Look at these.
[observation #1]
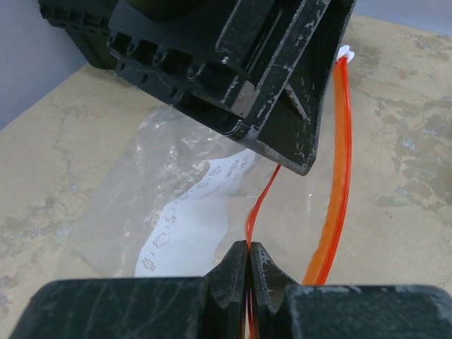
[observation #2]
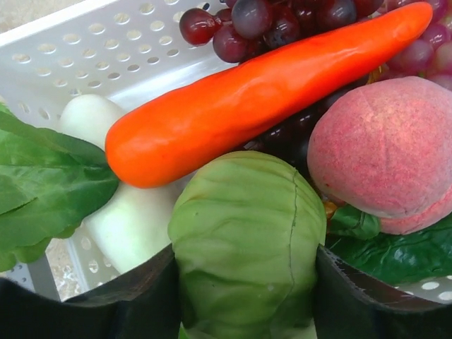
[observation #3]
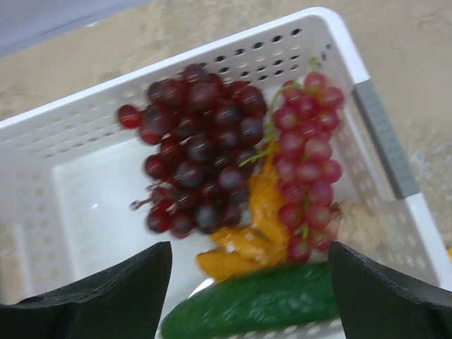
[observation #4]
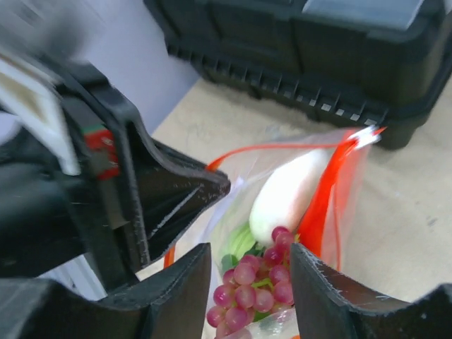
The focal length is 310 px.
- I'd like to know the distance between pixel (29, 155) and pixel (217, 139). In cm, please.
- Approx. 42.0 centimeters
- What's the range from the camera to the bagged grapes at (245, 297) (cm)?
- Approx. 24.8 centimeters
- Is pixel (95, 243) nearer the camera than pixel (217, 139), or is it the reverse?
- Pixel (95, 243)
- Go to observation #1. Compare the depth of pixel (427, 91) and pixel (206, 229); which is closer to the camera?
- Pixel (206, 229)
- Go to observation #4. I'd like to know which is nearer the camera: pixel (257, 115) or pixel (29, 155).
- Pixel (29, 155)
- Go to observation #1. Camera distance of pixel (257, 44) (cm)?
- Approx. 9.4 centimeters
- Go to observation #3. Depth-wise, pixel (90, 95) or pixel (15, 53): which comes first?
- Pixel (90, 95)
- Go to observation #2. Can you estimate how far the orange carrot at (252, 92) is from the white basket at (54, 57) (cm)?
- Approx. 12.3 centimeters
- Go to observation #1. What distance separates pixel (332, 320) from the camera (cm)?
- Approx. 3.0 centimeters
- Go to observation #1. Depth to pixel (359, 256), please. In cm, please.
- Approx. 30.0 centimeters
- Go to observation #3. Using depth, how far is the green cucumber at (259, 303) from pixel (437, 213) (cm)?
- Approx. 17.4 centimeters
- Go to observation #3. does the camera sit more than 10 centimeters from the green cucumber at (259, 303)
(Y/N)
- Y
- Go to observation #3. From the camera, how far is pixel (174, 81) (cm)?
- Approx. 21.5 centimeters
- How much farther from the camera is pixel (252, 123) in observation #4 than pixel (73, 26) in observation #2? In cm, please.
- 35.2 centimeters
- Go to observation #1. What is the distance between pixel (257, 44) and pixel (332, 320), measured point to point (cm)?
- Approx. 8.4 centimeters
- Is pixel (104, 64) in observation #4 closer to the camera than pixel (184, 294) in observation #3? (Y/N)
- N
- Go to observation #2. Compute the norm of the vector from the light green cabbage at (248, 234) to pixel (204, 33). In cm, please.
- Approx. 11.3 centimeters
